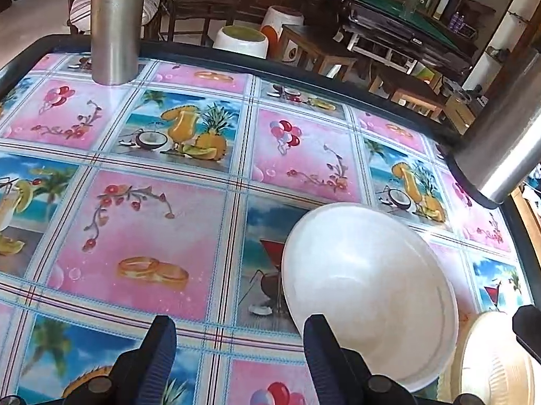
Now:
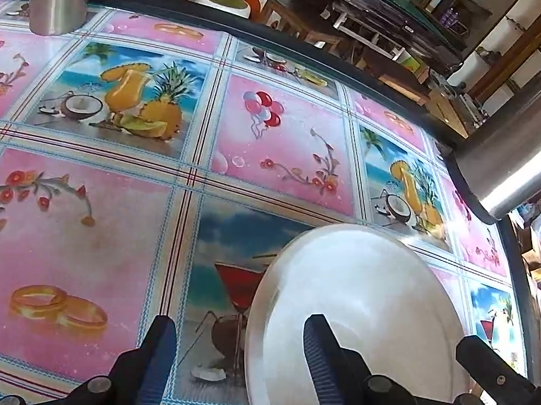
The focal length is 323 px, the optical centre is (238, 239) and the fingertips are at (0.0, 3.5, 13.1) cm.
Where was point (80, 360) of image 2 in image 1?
[171, 302]
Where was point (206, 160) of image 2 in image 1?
[247, 173]
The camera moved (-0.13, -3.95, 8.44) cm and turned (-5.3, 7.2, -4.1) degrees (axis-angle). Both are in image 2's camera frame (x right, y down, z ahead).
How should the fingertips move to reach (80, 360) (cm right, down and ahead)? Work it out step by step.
Same point in image 1: (171, 302)
Lens distortion: too large to triangulate
Depth by eye ≈ 13.8 cm
Right of the camera ≈ -7.8 cm
Down from the camera ≈ 6.0 cm
From the fingertips = (right, down, depth) - fingertips = (-7.8, 6.0, 13.8) - (0.0, 3.5, 13.1) = (-7.8, 2.5, 0.7) cm
Would closing now pinch that exact spot? no
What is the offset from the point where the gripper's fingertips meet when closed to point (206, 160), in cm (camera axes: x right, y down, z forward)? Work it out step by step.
Same point in image 1: (247, 173)
Lens distortion: small
Corrected for the turn = (247, 173) rotated by (5.3, -7.2, 4.1) degrees = (212, 140)
Disparity in y = 140 - 160 = -20 px
Pixels from centre = 140 - 239 = -99 px
Depth = (focal length * move down - pixels from centre * move ahead) / disparity = (323 * (-3.95) - (-99) * 8.44) / (-20) = (-1275.85 - (-835.56)) / (-20) = -440.29 / (-20) = 22.0 cm
Right of the camera ≈ -2.3 cm
Down from the camera ≈ -5.5 cm
From the fingertips = (right, down, depth) - fingertips = (-2.3, -5.5, 22.0) - (0.0, 3.5, 13.1) = (-2.3, -9.0, 8.9) cm
Would closing now pinch that exact spot? no
